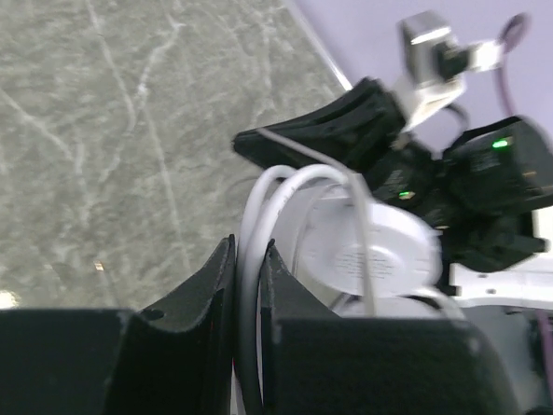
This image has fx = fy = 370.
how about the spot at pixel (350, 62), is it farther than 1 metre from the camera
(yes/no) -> No
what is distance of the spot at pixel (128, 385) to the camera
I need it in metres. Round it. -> 0.03 metres
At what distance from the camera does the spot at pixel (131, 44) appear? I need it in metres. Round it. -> 0.53 metres
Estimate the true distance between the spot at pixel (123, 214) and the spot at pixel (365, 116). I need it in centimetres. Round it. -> 34 centimetres
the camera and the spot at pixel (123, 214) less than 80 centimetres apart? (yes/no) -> Yes
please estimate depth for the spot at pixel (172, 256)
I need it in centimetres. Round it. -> 48 centimetres
